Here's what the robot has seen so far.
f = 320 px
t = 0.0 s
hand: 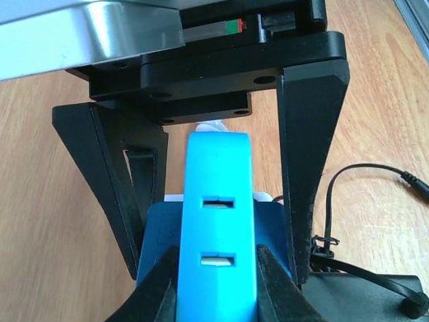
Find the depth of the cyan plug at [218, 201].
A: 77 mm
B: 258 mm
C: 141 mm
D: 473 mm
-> A
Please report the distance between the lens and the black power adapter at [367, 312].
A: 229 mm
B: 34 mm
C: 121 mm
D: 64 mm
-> C
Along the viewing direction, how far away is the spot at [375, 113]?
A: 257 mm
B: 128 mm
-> A
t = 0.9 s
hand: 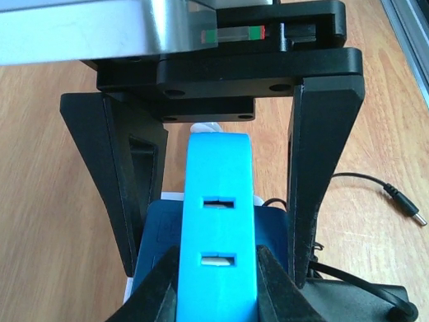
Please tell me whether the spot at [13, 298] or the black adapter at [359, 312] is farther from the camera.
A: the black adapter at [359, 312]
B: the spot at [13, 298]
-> B
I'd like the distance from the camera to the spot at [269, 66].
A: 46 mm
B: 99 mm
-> B
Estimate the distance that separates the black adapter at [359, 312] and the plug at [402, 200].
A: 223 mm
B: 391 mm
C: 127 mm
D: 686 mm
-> C
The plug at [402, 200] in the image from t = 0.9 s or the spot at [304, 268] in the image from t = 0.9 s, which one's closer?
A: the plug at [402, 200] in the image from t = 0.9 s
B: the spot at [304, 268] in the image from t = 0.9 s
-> B
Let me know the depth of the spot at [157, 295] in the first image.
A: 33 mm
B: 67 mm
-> B
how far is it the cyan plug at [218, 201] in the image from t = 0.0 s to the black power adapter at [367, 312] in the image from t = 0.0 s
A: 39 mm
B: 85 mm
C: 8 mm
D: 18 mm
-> B
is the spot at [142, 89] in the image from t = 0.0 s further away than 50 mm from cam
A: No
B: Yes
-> B
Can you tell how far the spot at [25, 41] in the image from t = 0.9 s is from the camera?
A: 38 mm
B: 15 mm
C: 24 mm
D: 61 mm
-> D
